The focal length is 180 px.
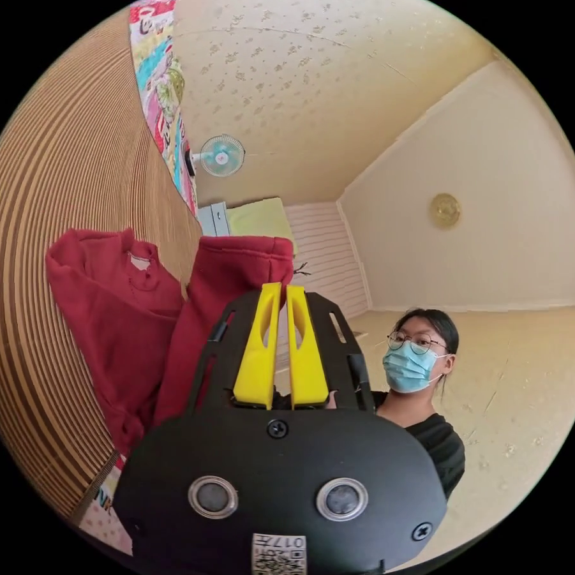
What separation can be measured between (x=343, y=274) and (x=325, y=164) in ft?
7.963

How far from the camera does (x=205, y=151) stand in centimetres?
150.9

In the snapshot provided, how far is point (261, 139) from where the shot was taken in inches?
71.94

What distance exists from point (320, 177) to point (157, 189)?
3151 millimetres

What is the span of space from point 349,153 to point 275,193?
1596 millimetres

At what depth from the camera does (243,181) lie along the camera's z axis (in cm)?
263.7

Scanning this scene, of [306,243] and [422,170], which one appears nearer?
[422,170]

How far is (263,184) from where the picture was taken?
289.8 cm

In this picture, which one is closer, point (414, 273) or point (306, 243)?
point (414, 273)

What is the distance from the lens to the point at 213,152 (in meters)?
1.521

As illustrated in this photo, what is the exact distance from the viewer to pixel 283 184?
3.038 meters

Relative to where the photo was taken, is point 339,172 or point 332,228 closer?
point 339,172

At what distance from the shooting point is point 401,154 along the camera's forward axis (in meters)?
2.072

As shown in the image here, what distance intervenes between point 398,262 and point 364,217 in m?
1.229

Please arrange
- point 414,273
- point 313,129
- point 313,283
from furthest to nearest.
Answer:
point 313,283 → point 414,273 → point 313,129

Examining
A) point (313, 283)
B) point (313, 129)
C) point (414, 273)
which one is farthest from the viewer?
point (313, 283)

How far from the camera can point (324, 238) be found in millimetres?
4112

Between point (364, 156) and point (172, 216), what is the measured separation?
3181mm

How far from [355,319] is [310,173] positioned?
3.153 metres

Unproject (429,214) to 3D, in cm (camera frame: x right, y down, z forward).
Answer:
(214.2, -111.0, 208.3)

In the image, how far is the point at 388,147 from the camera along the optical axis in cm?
222.9

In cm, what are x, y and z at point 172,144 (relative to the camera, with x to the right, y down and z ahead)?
(-88.4, -110.9, 94.8)

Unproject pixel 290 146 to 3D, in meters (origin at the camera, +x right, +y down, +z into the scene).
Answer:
(0.051, -1.985, 2.080)
